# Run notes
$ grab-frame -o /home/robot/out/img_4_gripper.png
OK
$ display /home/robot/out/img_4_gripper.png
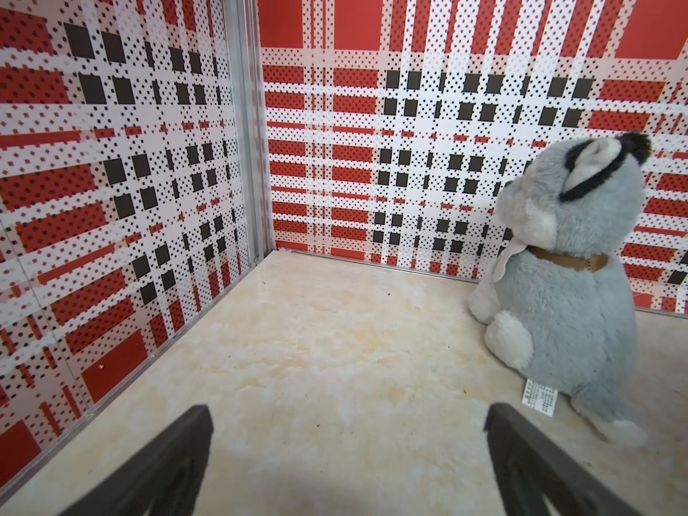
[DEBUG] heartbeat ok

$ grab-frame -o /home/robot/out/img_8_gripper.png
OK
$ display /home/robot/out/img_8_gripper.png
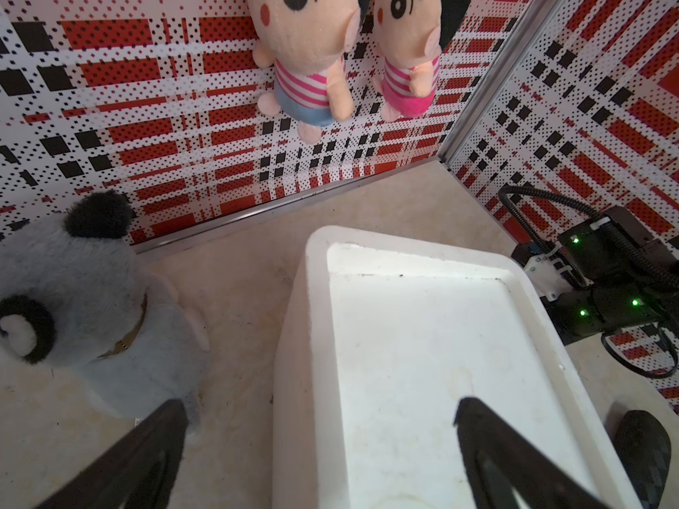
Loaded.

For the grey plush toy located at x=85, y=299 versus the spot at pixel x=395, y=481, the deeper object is the grey plush toy located at x=85, y=299.
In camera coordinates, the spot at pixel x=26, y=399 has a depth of 12.1 inches.
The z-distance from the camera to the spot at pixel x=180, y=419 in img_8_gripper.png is 3.5 inches.
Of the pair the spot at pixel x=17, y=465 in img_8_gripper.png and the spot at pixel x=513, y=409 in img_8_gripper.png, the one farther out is the spot at pixel x=17, y=465 in img_8_gripper.png.
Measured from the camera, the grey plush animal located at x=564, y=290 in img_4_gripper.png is 10.6 inches away.
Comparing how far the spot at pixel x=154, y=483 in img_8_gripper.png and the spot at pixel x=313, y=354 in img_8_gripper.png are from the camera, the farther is the spot at pixel x=313, y=354 in img_8_gripper.png.
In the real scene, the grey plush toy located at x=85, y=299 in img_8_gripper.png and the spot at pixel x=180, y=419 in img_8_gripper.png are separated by 7.0 inches, point to point.
